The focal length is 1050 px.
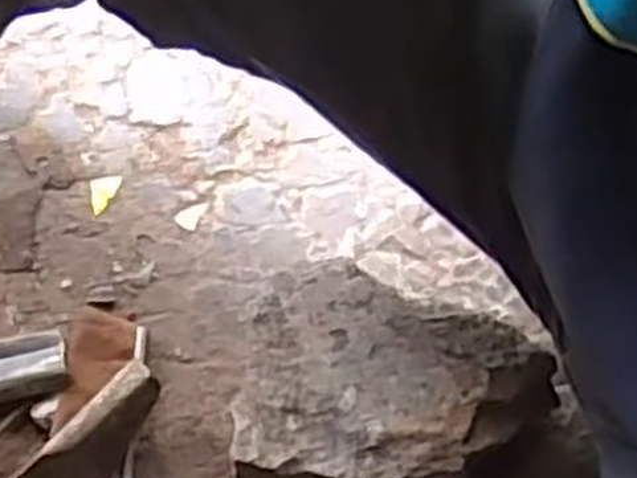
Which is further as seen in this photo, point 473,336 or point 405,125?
point 473,336

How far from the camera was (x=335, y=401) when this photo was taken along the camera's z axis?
636mm

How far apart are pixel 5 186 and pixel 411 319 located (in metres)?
0.32

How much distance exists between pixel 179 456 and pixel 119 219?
0.587ft

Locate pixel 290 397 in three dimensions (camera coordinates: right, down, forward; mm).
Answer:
(-17, 97, 642)

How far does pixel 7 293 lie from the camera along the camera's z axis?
747 millimetres

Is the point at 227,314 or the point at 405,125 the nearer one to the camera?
the point at 405,125

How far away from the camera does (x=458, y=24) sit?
1.567 ft

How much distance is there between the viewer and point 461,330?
0.66 metres

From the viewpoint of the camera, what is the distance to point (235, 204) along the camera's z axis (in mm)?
772

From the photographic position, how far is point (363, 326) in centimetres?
65.5

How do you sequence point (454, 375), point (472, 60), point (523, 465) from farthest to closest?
point (523, 465), point (454, 375), point (472, 60)

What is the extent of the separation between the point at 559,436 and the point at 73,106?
1.388 feet

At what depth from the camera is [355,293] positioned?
0.67 meters

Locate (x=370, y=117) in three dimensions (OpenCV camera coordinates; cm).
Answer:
(2.5, -5.9, 51.4)

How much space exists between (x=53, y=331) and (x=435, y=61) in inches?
15.00

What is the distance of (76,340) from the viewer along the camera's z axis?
72.3 centimetres

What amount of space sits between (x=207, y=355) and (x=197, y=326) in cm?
2.2

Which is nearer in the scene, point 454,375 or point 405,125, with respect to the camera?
point 405,125

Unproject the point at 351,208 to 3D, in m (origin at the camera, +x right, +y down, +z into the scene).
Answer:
(0.024, -0.022, 0.774)

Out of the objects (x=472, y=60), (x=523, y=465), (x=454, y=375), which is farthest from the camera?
(x=523, y=465)

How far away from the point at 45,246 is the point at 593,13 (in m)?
0.52

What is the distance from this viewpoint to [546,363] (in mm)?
665
